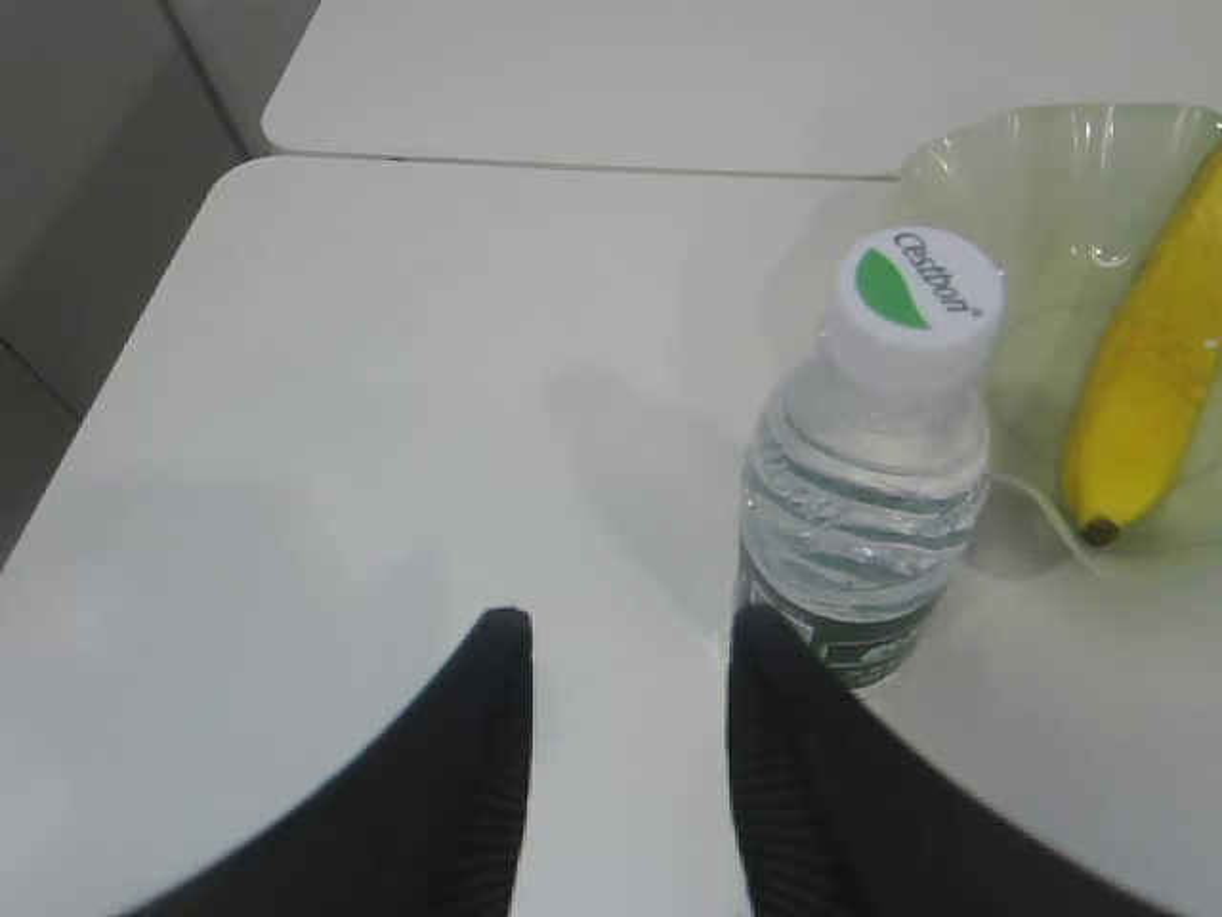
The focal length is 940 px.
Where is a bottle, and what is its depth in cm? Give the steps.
Pixel: (867, 453)
Edge pixels: (772, 395), (982, 500)
Span in the image = sqrt((982 - 772)**2 + (500 - 395)**2) = 235 px
Physical span ~ 5.3 cm
Depth = focal length * physical span / span in the image = 940 * 5.3 / 235 = 21.2 cm
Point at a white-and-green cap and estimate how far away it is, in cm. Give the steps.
Pixel: (913, 319)
Edge pixels: (891, 392), (939, 229)
Span in the image = sqrt((939 - 891)**2 + (392 - 229)**2) = 170 px
Physical span ~ 3.3 cm
Depth = focal length * physical span / span in the image = 940 * 3.3 / 170 = 18.2 cm
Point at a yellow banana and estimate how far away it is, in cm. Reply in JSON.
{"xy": [1156, 358], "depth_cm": 33.8}
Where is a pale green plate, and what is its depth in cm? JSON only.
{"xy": [1066, 191], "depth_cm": 39.6}
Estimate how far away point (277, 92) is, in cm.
52.1
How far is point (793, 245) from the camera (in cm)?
43.1
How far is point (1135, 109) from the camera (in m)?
0.39
